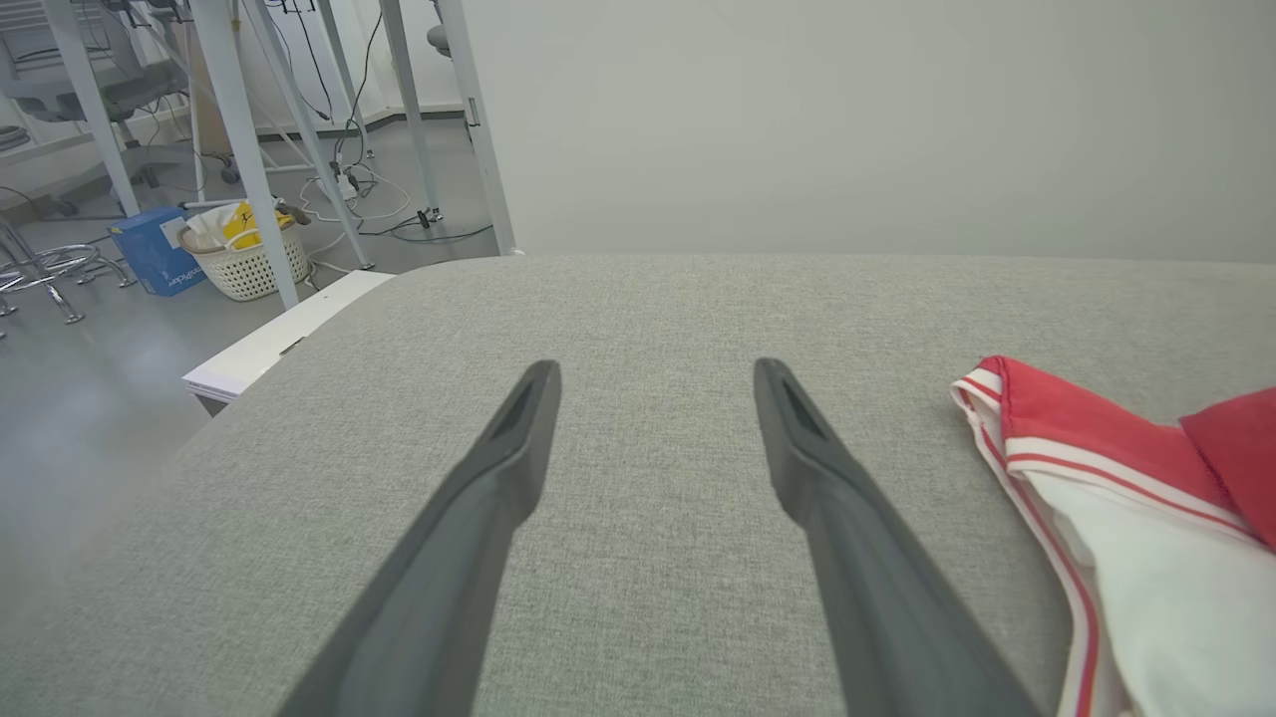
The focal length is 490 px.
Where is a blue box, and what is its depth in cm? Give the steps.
Location: (149, 248)
Edges: (143, 211), (174, 294)
Size in pixels = √((174 - 143)² + (294 - 211)²) = 89 px
Real size ≈ 23.0 cm
Depth = focal length × real size / size in pixels = 490 × 23.0 / 89 = 126.6 cm
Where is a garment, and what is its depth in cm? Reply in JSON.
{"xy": [1146, 518], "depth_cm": 16.2}
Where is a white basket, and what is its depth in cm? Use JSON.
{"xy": [245, 265], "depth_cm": 118.3}
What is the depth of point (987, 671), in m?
0.049
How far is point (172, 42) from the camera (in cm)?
181.0
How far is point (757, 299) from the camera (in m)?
0.343
